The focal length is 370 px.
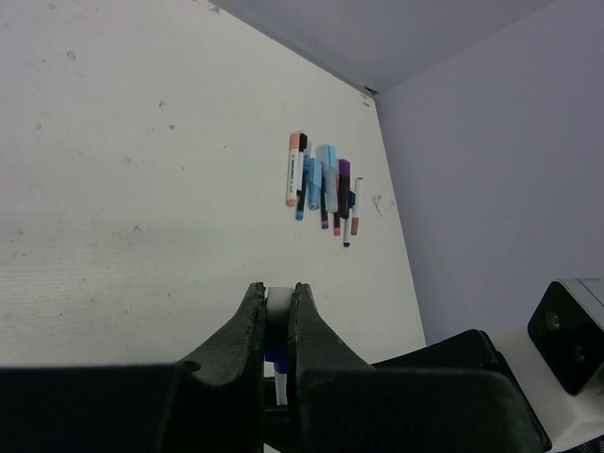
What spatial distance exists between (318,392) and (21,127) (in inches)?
13.98

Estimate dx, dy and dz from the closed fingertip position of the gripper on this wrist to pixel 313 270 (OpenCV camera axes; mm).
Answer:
(17, 34, 380)

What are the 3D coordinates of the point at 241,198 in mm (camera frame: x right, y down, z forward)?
(-82, -38, 455)

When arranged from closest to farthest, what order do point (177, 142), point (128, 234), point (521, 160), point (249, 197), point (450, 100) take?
1. point (128, 234)
2. point (177, 142)
3. point (249, 197)
4. point (521, 160)
5. point (450, 100)

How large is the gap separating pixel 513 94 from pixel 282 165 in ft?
1.662

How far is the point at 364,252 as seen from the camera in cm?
64.9

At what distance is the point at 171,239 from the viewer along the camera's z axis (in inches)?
14.49

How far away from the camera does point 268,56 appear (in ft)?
1.871

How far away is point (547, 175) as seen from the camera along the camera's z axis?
0.674 metres

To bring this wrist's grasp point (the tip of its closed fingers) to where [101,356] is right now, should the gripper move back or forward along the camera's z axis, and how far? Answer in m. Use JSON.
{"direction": "forward", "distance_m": 0.147}

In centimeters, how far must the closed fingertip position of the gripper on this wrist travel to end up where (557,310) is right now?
12.8

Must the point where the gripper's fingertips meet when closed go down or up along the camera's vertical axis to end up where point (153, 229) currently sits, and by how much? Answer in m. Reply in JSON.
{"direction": "up", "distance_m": 0.024}

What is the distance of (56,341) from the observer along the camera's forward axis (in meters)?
0.275

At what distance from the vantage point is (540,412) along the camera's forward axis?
0.105ft

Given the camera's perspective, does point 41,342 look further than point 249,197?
No

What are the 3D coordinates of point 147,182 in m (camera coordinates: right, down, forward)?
(-0.159, -0.046, 0.364)

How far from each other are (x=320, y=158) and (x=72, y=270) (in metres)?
0.405

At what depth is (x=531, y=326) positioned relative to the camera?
18.9 centimetres

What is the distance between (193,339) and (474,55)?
2.538 ft

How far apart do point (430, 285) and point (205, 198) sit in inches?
22.41

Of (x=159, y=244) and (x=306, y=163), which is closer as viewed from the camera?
(x=159, y=244)

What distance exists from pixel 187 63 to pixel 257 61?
13.6 centimetres

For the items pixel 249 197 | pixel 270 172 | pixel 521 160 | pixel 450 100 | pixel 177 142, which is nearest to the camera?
pixel 177 142

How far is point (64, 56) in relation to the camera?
0.330 meters

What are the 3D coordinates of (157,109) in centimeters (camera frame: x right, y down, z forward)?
(-16.2, -12.9, 39.2)

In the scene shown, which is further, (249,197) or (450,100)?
(450,100)

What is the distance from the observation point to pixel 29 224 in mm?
280
